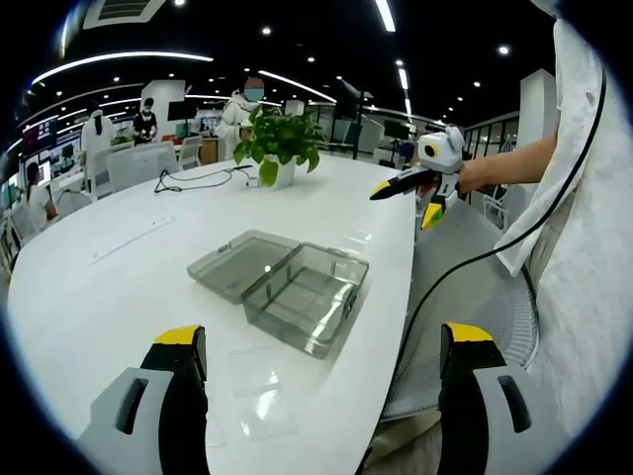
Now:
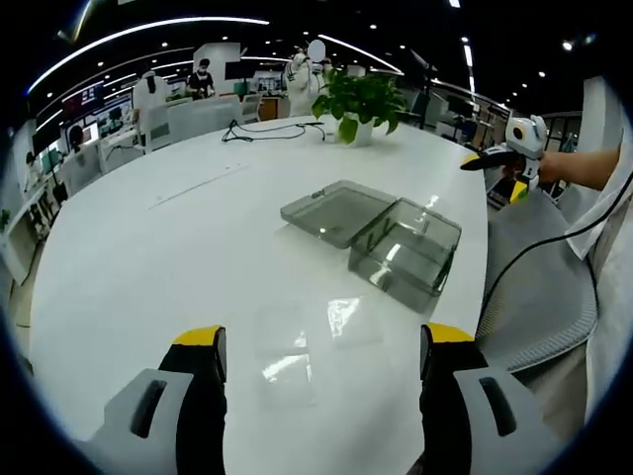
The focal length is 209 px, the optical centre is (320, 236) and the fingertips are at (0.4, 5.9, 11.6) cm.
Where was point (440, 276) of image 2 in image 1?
[340, 320]
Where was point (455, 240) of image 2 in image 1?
[360, 278]
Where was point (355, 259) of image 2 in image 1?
[252, 313]
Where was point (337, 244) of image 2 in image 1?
[233, 301]
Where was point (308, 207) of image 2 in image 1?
[214, 263]
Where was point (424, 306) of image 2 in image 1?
[326, 352]
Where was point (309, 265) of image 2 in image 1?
[212, 321]
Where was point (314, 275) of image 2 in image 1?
[216, 330]
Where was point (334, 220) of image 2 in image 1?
[236, 274]
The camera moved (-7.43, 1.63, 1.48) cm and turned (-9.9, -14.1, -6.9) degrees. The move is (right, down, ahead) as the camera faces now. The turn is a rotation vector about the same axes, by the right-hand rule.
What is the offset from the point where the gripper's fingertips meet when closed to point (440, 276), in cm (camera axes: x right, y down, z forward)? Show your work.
Same point in image 1: (340, 320)
Lens distortion: too large to triangulate
Depth by eye ≈ 22.4 cm
Right of the camera ≈ 14.8 cm
Down from the camera ≈ 5.0 cm
Offset = (right, down, depth) - fingertips = (14.8, 5.0, 22.4) - (0.4, 5.9, 11.6) = (14.4, -0.9, 10.8) cm
Between the fingers? no
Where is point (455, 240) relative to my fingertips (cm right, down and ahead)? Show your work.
Same point in image 1: (360, 278)
Lens distortion: too large to triangulate
Depth by eye ≈ 25.9 cm
Right of the camera ≈ 19.7 cm
Down from the camera ≈ 0.7 cm
Offset = (right, down, depth) - fingertips = (19.7, 0.7, 25.9) - (0.4, 5.9, 11.6) = (19.3, -5.2, 14.3) cm
Between the fingers? no
